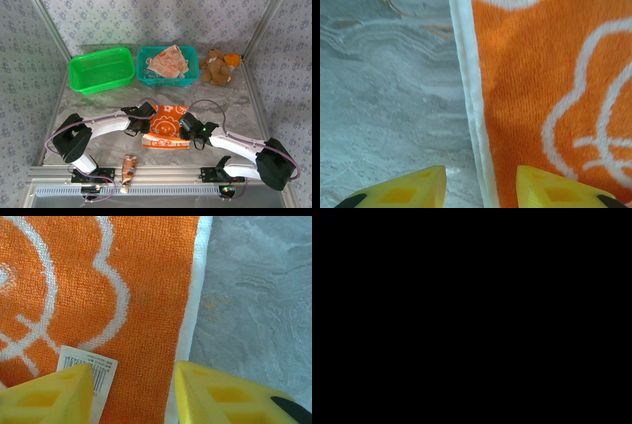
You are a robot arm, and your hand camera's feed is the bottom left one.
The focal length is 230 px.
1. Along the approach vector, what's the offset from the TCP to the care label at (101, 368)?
22 mm
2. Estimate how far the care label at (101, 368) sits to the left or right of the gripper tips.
Left: 17 mm
